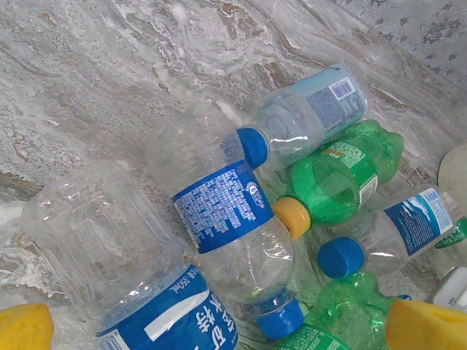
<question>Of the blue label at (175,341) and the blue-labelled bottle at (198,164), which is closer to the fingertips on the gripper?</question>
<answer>The blue label</answer>
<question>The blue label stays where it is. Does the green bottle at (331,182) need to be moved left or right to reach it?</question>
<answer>Left</answer>
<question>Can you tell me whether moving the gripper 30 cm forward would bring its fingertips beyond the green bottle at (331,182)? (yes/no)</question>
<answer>Yes</answer>
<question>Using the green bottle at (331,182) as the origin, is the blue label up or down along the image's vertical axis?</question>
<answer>Down</answer>
